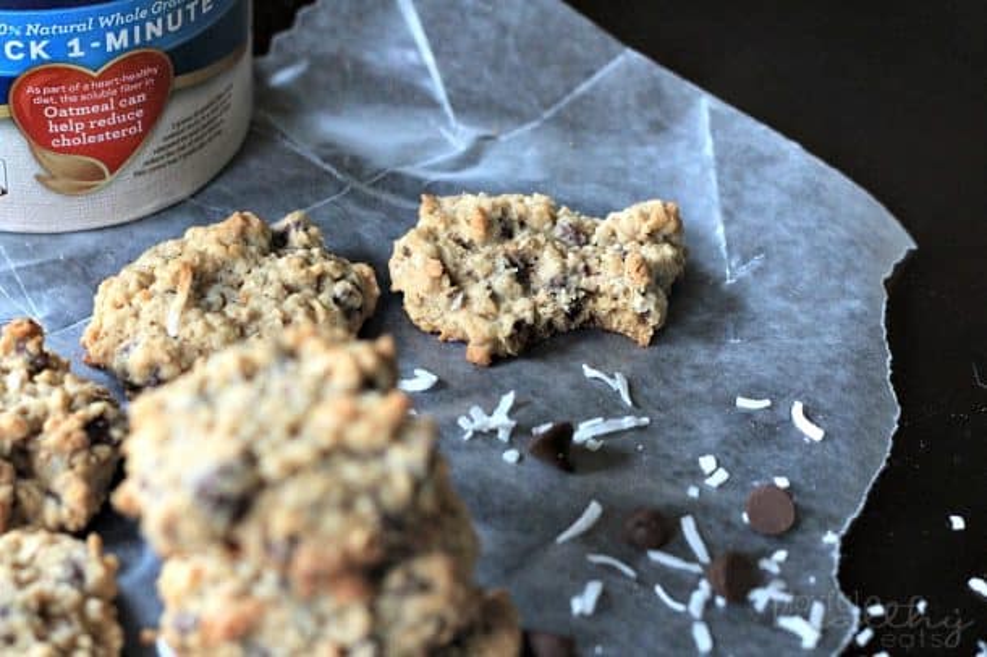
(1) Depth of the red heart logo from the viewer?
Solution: Roughly 55.4 cm from the viewpoint.
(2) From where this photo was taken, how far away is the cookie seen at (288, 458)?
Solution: I'd estimate 41.7 cm.
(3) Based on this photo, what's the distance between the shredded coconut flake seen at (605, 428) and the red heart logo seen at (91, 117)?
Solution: Best guess: 15.3 cm.
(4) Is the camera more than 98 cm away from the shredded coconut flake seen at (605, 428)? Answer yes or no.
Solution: no
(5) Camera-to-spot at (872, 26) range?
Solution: Around 70.9 cm.
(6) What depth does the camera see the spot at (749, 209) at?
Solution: Somewhere near 60.4 cm.
